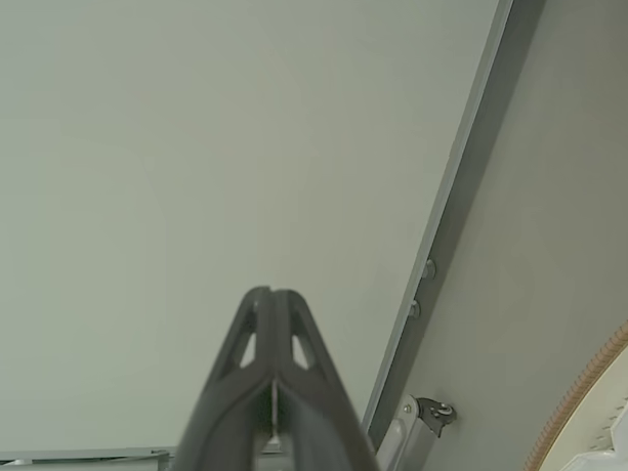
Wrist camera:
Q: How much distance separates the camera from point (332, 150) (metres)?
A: 0.732
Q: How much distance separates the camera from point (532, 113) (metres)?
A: 0.730
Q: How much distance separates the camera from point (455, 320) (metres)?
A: 0.873
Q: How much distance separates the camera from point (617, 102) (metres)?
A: 0.603
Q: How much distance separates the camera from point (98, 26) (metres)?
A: 0.591
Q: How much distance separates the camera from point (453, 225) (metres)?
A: 0.897
